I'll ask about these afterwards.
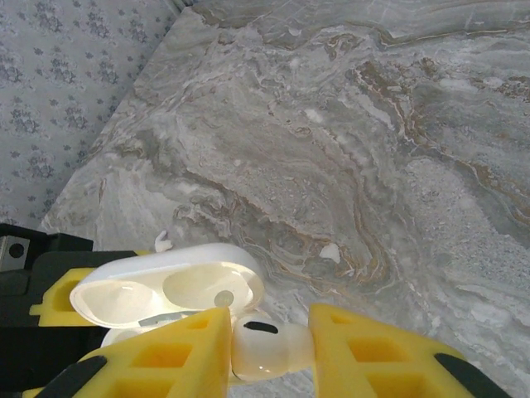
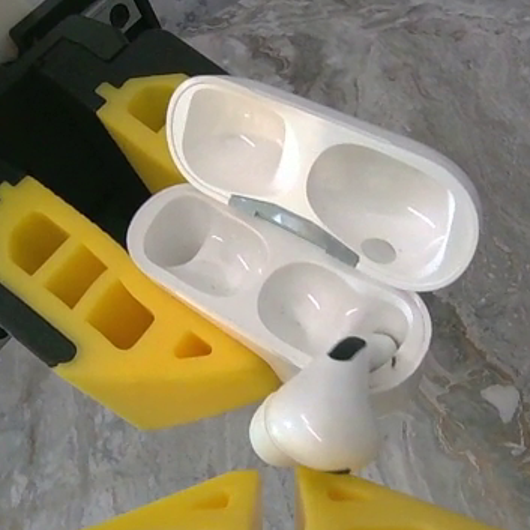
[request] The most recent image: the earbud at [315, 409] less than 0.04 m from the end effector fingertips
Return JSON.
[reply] {"value": true}
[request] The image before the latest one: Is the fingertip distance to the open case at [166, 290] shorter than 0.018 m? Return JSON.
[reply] {"value": false}
